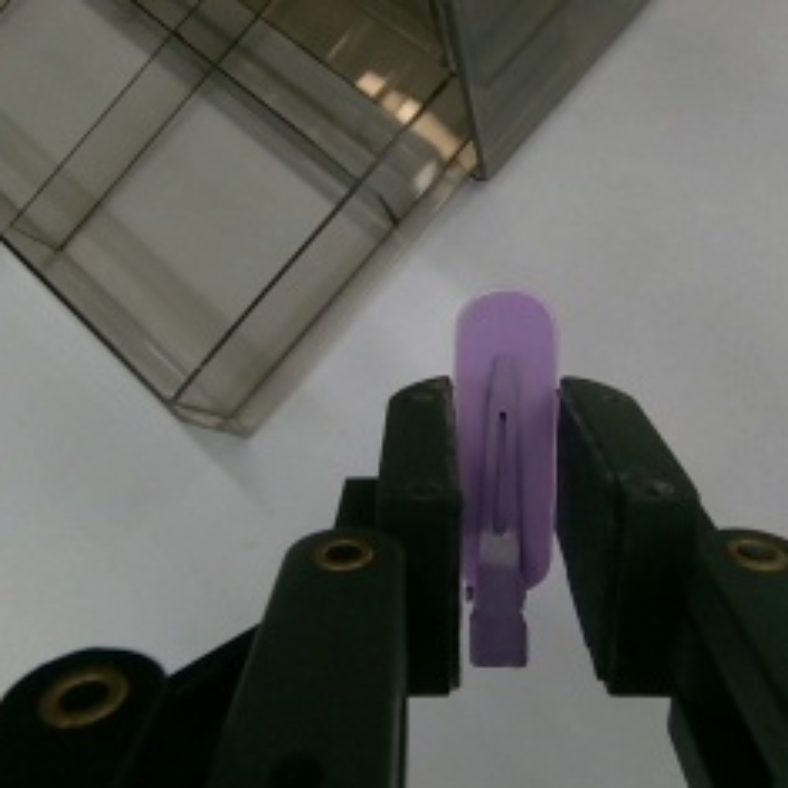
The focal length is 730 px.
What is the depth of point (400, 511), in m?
0.07
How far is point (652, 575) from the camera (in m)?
0.07
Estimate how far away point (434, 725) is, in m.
0.16
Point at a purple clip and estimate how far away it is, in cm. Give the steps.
Pixel: (504, 347)
Opposite edges: (506, 293), (506, 665)
Apparent size = 665 - 293 = 372 px
Physical size ≈ 4.6 cm
Depth = focal length × physical size / apparent size = 730 × 4.6 / 372 = 9.0 cm
